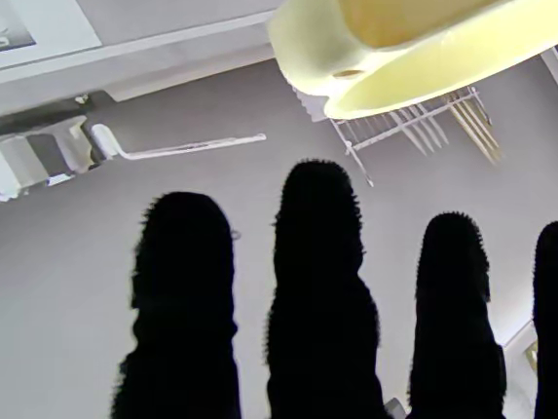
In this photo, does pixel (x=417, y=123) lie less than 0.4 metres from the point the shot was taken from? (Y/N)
N.
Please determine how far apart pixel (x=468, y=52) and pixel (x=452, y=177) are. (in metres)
Roughly 0.373 metres.
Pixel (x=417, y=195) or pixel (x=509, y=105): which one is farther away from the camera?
Pixel (x=509, y=105).
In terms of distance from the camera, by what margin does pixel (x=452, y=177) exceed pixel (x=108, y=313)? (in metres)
Roughly 0.141 metres.
